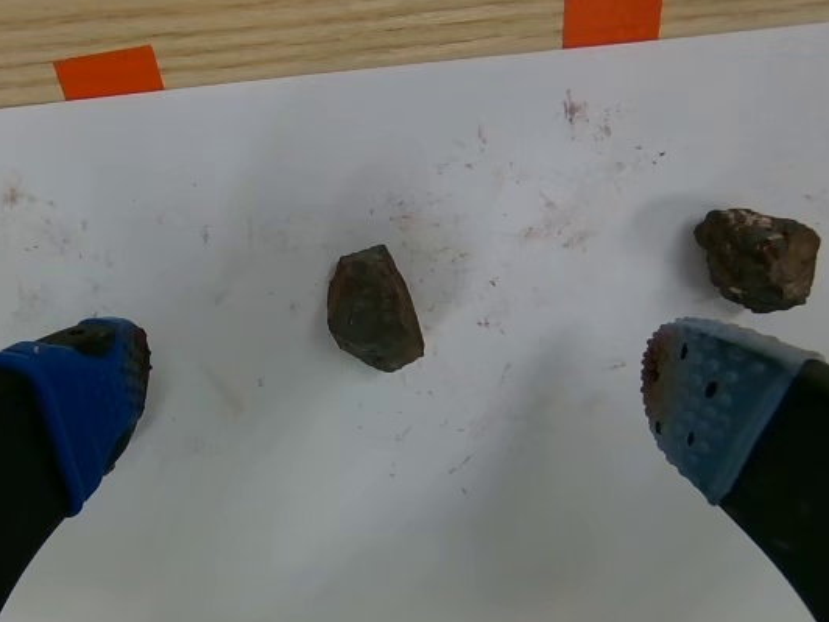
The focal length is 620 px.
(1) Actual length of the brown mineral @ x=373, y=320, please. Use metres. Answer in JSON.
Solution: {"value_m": 0.026}
